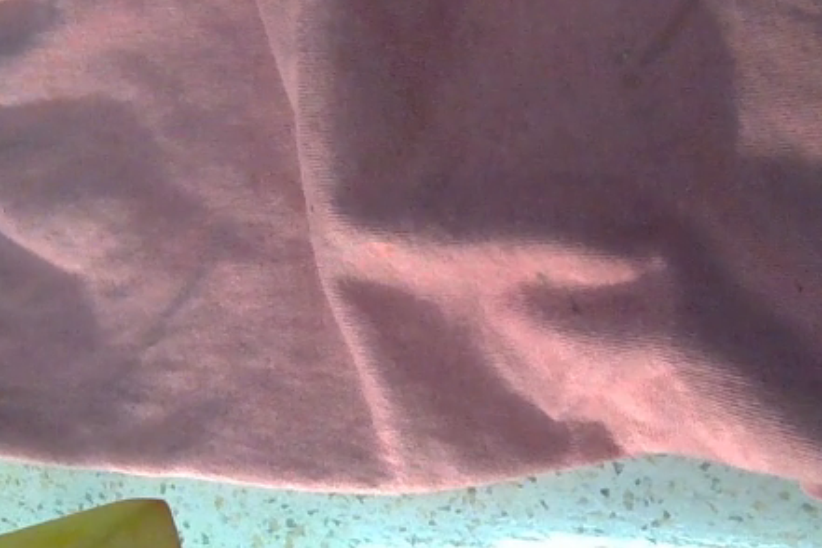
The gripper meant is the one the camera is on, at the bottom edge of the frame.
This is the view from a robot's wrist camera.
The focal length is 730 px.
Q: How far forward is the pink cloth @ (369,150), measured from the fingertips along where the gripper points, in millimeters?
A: About 98 mm.
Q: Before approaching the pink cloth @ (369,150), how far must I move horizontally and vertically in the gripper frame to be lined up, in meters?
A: Left: 0.033 m, up: 0.020 m.
